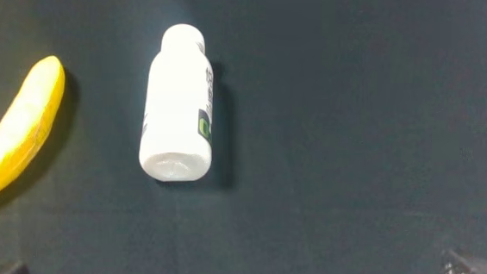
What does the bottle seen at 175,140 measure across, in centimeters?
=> About 5.6 centimeters, judging by the image.
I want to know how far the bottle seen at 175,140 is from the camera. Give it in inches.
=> Somewhere near 16.1 inches.
